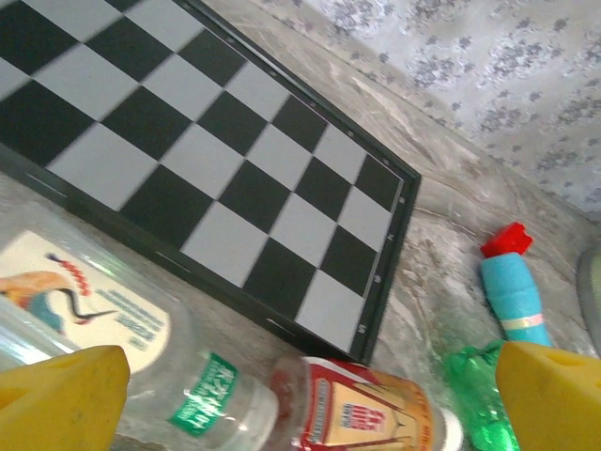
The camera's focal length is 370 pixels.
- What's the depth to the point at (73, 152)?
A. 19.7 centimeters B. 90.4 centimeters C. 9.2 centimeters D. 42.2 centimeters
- A
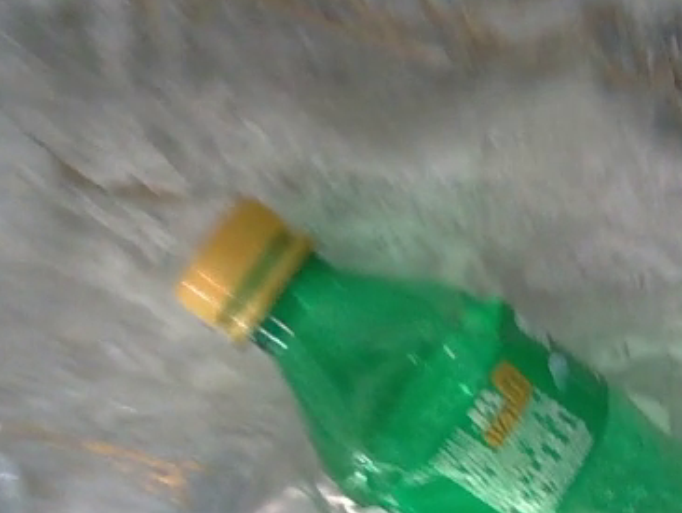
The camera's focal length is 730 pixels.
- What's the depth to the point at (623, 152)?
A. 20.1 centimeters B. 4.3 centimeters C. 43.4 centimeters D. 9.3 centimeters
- A
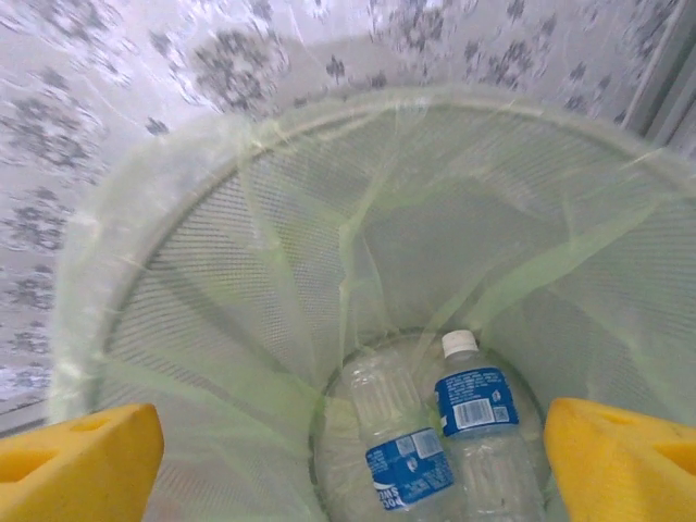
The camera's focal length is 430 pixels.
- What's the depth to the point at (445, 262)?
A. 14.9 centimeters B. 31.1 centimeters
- B
